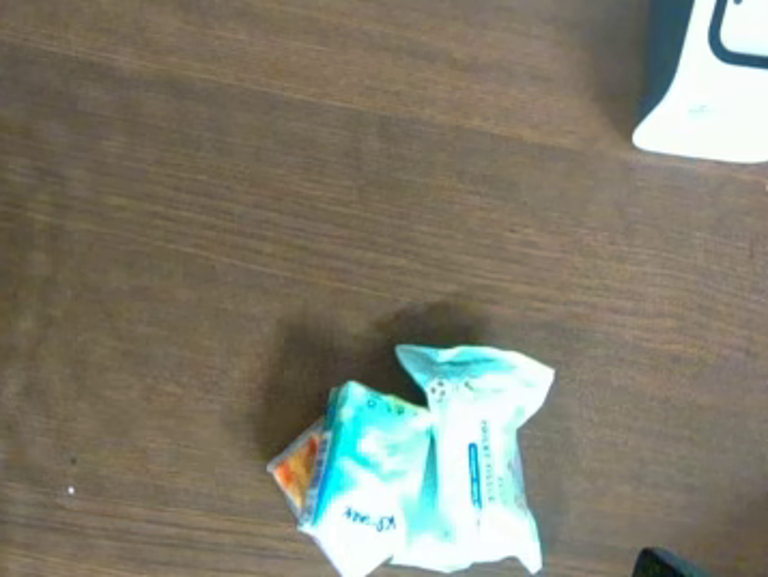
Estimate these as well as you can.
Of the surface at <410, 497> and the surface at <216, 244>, the surface at <216, 244> is lower.
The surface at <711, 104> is 5 cm above the work surface.
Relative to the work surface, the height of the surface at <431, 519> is 4 cm.
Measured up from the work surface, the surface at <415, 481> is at 5 cm.
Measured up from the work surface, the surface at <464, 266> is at 0 cm.
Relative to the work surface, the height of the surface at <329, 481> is 6 cm.
